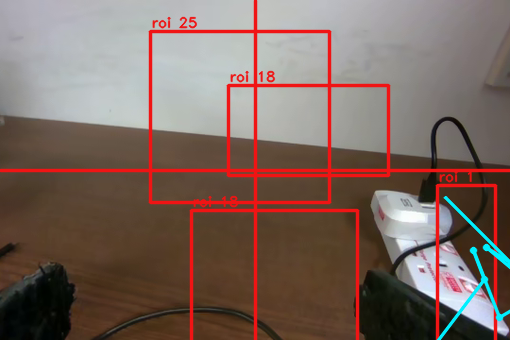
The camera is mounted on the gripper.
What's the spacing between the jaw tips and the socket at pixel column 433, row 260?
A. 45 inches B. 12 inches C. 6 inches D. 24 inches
B.
